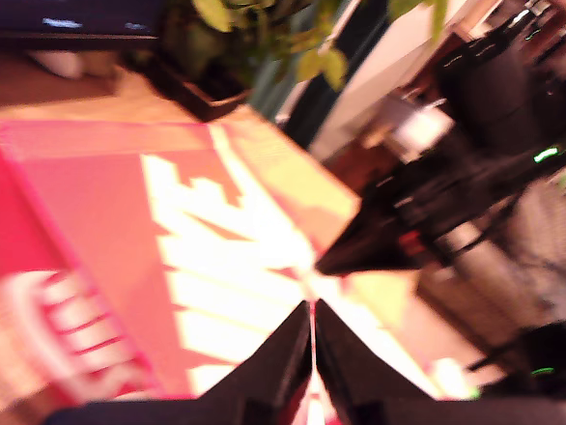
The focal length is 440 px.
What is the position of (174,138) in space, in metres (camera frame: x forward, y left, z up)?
(0.392, 0.096, 0.065)

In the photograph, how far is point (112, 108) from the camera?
56.0cm

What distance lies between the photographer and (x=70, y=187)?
29.6 cm

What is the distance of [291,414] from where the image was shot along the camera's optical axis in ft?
0.293

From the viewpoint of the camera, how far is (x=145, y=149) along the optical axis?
360 mm

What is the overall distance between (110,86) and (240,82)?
0.212m

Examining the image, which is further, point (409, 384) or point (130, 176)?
point (130, 176)

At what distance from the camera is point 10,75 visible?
0.499 meters

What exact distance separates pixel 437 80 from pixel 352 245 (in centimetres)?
13.9

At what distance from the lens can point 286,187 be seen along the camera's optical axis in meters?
0.652

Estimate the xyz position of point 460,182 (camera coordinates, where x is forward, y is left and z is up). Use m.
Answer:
(0.320, -0.132, 0.023)

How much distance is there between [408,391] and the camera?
0.079 m

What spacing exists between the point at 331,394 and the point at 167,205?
26.2cm

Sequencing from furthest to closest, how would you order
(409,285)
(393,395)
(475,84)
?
1. (409,285)
2. (475,84)
3. (393,395)

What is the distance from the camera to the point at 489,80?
281 millimetres

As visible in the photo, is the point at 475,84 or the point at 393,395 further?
the point at 475,84

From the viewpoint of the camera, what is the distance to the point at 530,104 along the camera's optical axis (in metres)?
0.291

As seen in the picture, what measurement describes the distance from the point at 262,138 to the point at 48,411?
0.504 meters

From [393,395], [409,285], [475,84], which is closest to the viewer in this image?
[393,395]

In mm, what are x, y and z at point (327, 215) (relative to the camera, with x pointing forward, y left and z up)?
(665, -69, -5)

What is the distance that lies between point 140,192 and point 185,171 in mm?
55

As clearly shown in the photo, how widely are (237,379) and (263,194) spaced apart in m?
0.333

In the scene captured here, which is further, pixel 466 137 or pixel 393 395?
pixel 466 137
